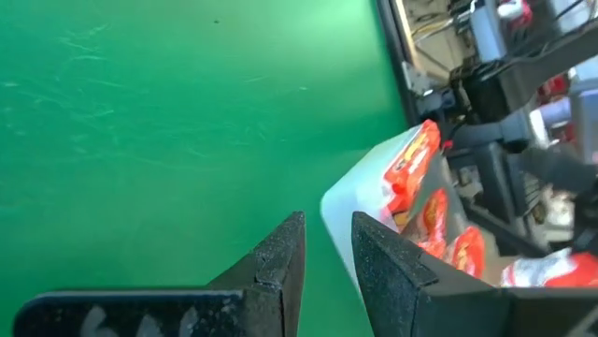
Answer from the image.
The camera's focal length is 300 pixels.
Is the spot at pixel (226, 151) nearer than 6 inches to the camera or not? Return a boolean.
False

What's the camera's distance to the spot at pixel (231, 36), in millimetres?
239 millimetres.

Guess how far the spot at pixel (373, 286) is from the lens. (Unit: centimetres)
8.3 centimetres.

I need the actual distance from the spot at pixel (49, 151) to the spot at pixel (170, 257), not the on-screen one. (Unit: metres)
0.076 metres.

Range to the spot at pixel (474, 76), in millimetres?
431 millimetres.

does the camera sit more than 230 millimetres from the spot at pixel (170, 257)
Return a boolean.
False

